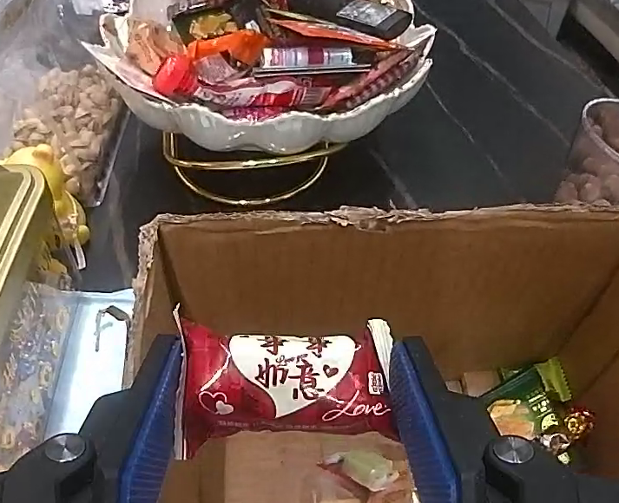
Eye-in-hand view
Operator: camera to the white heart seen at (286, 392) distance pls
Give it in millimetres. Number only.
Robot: 110
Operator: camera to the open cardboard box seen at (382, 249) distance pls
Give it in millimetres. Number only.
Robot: 222
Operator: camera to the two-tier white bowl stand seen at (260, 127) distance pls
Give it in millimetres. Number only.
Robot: 338
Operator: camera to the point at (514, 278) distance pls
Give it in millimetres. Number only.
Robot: 245
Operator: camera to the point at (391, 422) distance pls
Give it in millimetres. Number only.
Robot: 114
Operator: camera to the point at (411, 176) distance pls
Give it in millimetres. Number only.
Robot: 466
